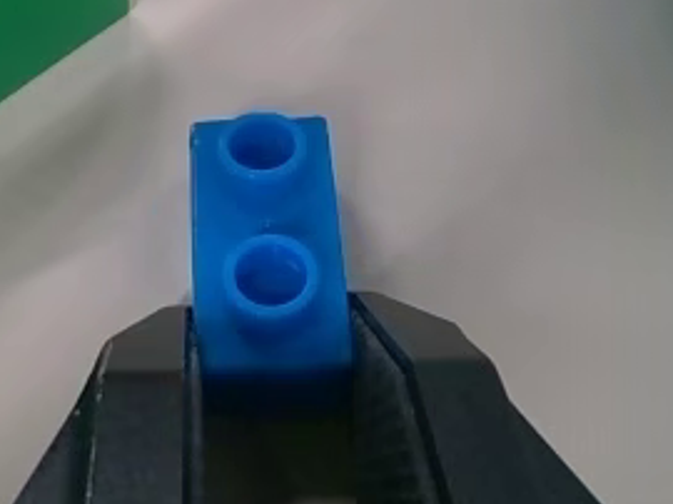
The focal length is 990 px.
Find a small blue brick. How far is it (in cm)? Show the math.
Pixel: (267, 230)
Endpoints: (193, 261), (340, 248)
Span in pixels = √((340 - 193)² + (261 - 248)²) = 148 px
Real span ≈ 1.4 cm
Depth = focal length · real span / span in pixels = 990 · 1.4 / 148 = 9.4 cm
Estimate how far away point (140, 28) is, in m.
0.133
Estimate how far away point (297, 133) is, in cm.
9.9
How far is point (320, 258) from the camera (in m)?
0.094
